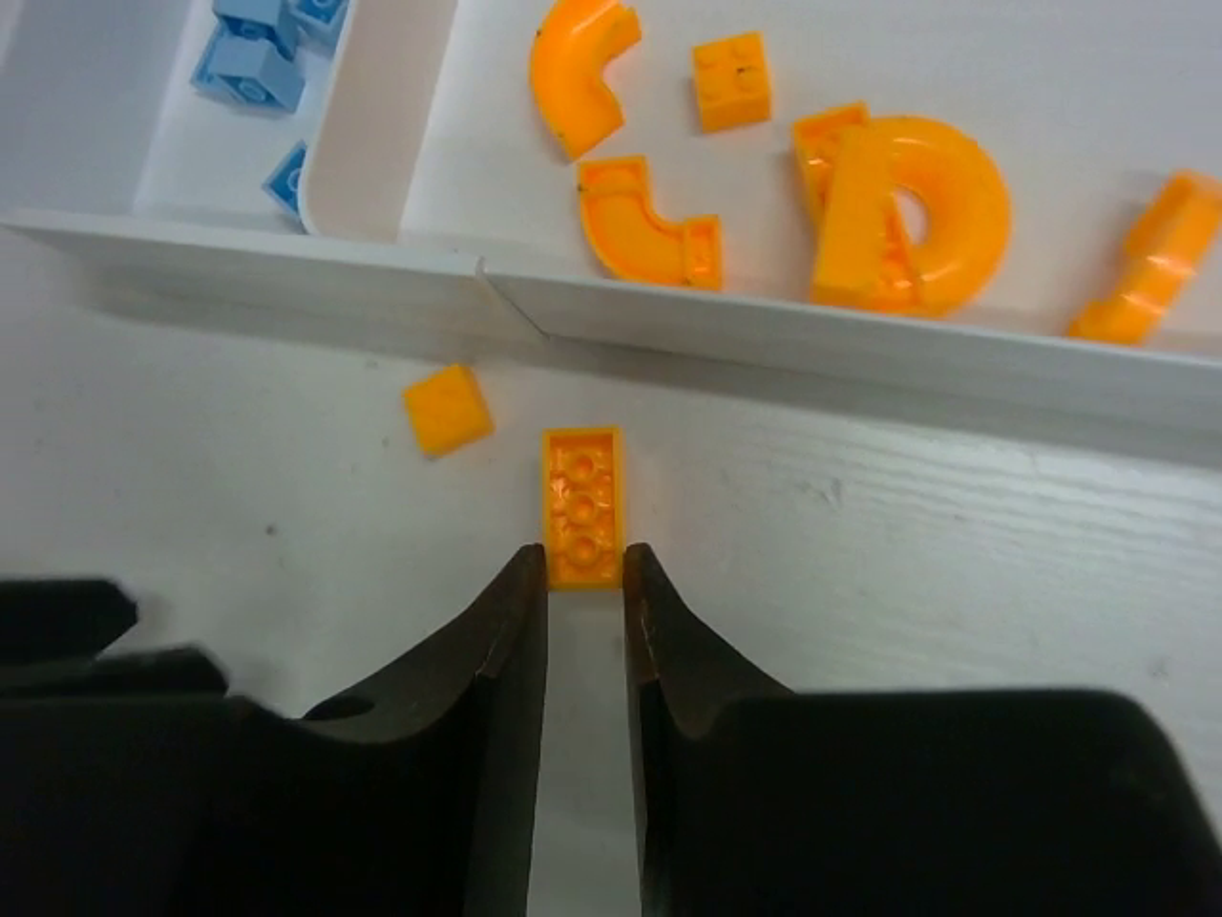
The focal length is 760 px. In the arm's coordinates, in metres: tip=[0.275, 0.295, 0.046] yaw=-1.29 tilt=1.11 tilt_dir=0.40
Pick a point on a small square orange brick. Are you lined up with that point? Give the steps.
Small square orange brick: at (449, 409)
Where the gripper would land if lowered vertically: (589, 562)
Error right in the image: about -0.035 m
Error up in the image: about 0.036 m
Image right, in the arm's axes = (cos(yaw), sin(yaw)) = (cos(-1.29), sin(-1.29)) = (0.277, -0.961)
Image up, in the arm's axes = (-sin(yaw), cos(yaw)) = (0.961, 0.277)
Move = error right * image right + error up * image up = -0.035 * (0.277, -0.961) + 0.036 * (0.961, 0.277) = (0.025, 0.044) m
New position = tip + move = (0.275, 0.295) + (0.025, 0.044) = (0.300, 0.339) m
Distance to move = sqrt(0.025^2 + 0.044^2) = 0.051 m
Lined up (within 0.02 m)? 0.051 >= 0.02, so no
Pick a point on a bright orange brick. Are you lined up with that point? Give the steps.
Bright orange brick: at (583, 507)
Where the gripper would land if lowered vertically: (589, 562)
Error right in the image: about -0.002 m
Error up in the image: about 0.011 m
Image right, in the arm's axes = (cos(yaw), sin(yaw)) = (cos(-1.29), sin(-1.29)) = (0.277, -0.961)
Image up, in the arm's axes = (-sin(yaw), cos(yaw)) = (0.961, 0.277)
Move = error right * image right + error up * image up = -0.002 * (0.277, -0.961) + 0.011 * (0.961, 0.277) = (0.010, 0.005) m
New position = tip + move = (0.275, 0.295) + (0.010, 0.005) = (0.285, 0.300) m
Distance to move = sqrt(0.010^2 + 0.005^2) = 0.011 m
Lined up (within 0.02 m)? 0.011 < 0.02, so yes
